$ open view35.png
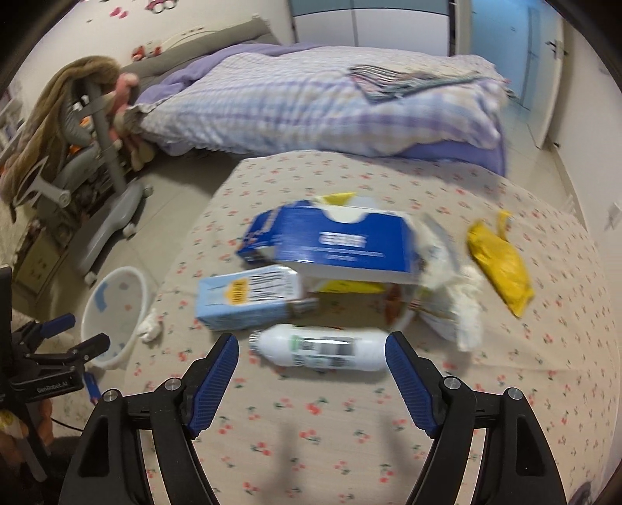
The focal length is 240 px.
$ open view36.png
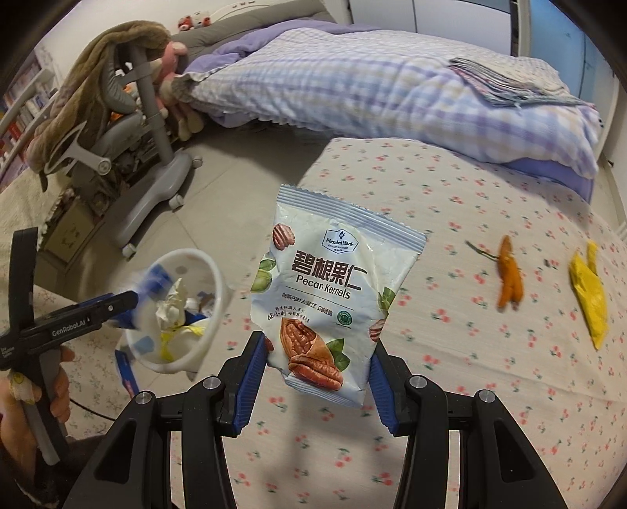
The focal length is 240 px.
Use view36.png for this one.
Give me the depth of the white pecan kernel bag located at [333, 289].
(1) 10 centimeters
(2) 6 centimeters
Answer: 1
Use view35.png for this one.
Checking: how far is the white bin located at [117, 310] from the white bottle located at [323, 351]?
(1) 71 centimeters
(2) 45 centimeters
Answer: 2
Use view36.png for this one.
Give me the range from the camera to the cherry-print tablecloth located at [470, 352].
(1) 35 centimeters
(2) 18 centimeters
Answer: 2
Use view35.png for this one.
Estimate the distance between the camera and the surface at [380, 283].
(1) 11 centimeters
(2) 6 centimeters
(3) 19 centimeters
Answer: 3
